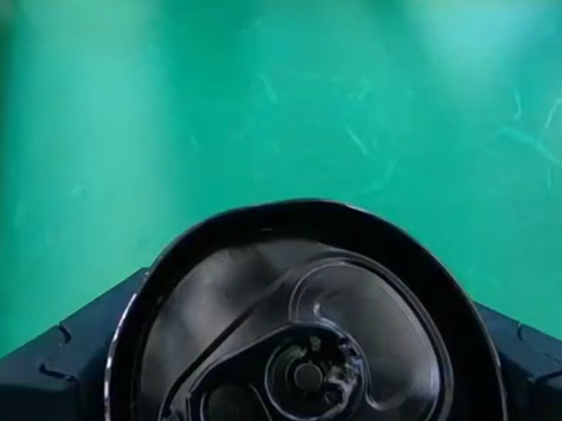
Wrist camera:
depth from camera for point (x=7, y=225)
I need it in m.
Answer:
0.234 metres
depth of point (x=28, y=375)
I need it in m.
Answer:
0.056 metres
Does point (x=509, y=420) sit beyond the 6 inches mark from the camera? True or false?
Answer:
False
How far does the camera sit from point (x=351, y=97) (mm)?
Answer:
306 millimetres
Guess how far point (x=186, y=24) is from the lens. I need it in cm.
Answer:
31.5 centimetres
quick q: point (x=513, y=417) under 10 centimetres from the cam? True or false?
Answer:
True
